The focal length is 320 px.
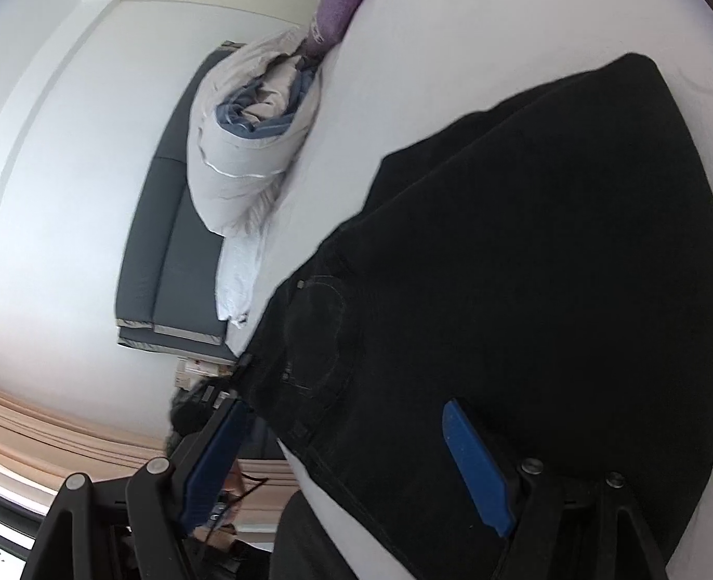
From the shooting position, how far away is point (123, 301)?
1.25 metres

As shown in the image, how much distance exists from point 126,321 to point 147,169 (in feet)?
2.81

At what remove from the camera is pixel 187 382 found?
1.38m

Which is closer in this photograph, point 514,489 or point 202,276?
point 514,489

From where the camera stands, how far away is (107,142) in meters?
1.31

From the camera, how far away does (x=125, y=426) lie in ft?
4.08

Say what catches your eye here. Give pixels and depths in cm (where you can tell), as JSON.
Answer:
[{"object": "white bed", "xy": [445, 59]}, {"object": "dark sofa", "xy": [169, 245], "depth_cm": 132.9}]

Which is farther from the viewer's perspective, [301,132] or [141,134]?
[141,134]

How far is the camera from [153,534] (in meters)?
0.04

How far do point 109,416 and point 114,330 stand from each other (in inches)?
18.52

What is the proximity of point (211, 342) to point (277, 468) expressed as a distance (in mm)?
652

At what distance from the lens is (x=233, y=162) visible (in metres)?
0.66

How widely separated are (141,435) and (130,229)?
1080 mm

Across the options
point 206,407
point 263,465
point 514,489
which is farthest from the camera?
point 263,465

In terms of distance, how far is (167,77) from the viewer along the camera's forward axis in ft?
4.83

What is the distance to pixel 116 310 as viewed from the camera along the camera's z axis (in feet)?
4.07

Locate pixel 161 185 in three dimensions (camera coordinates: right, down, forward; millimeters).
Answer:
(-986, -555, 1355)

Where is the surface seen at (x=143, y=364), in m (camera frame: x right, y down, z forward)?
(-1.098, 0.371, 1.349)
